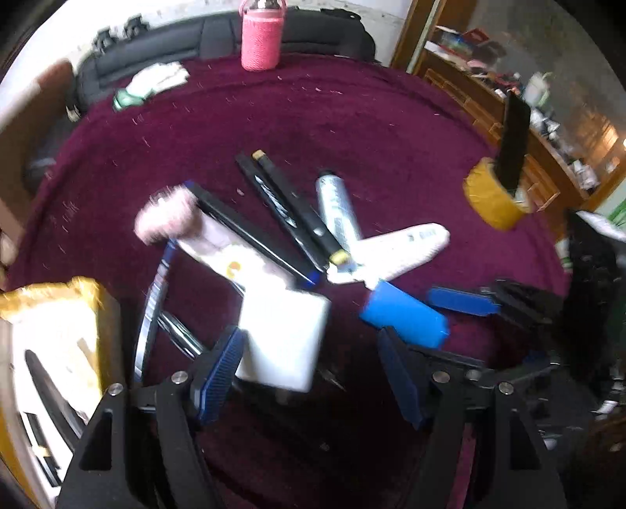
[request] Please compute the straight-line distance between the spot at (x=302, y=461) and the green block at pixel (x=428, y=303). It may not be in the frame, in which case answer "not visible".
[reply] not visible
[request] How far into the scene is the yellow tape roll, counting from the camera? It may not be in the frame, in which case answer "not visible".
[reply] 0.236 m
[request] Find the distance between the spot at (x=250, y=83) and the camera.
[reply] 0.322 m
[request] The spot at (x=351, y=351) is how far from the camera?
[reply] 0.160 m
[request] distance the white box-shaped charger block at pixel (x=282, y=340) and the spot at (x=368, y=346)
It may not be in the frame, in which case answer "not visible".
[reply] 0.074 m
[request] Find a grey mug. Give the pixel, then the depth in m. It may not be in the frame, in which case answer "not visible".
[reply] not visible
